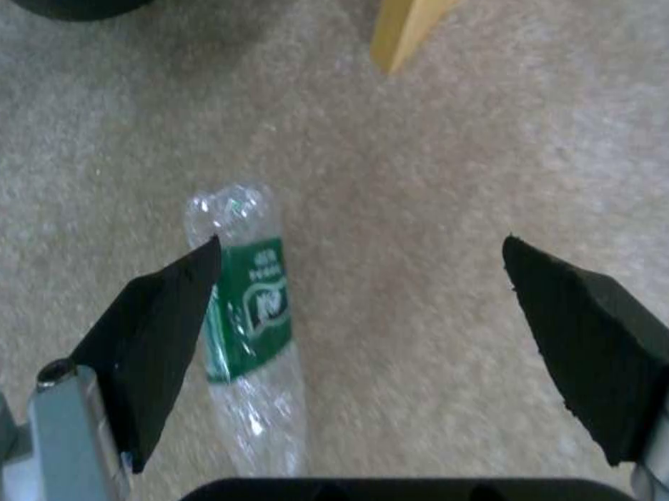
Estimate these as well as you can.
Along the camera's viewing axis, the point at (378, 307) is 28.4 centimetres out.
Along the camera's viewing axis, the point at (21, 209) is 25.9 centimetres out.
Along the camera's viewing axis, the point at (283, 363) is 24.1 centimetres out.
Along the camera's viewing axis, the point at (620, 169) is 31.9 centimetres out.
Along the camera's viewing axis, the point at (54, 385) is 6.5 centimetres out.
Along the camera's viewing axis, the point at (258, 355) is 22.9 centimetres out.
